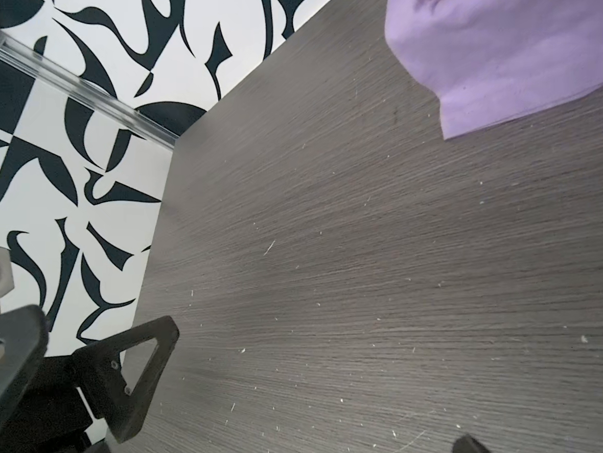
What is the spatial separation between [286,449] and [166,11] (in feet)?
2.074

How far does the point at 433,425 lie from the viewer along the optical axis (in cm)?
21.5

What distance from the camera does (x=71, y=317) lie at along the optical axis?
66.3 centimetres

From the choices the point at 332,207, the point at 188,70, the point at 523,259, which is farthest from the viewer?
the point at 188,70

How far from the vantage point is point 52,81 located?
2.355ft

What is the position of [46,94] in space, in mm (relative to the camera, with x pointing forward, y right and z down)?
(715, -532, -254)

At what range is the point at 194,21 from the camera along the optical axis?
597 mm

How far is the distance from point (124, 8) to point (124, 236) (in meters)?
0.415

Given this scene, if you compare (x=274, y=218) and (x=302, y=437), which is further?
(x=274, y=218)

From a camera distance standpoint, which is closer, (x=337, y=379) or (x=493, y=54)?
(x=493, y=54)

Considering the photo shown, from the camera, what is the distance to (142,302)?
67.3cm

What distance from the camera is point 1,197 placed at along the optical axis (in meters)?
0.626

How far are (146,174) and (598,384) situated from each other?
862 mm

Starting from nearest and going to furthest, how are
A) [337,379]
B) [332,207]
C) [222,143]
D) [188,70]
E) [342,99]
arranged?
[337,379] → [332,207] → [342,99] → [222,143] → [188,70]

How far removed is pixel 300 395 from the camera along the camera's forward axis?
0.987 feet

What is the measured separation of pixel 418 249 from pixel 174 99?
675 millimetres

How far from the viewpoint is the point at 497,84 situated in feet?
0.806

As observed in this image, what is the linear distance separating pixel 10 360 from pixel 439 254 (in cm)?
24.9

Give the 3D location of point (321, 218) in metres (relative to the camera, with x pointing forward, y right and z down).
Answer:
(0.363, 0.019, -0.006)

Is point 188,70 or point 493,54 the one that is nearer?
point 493,54

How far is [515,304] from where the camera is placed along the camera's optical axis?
20.8cm

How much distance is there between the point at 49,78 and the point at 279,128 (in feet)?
1.830

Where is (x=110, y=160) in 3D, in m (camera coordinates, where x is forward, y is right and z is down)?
(0.778, -0.436, -0.138)
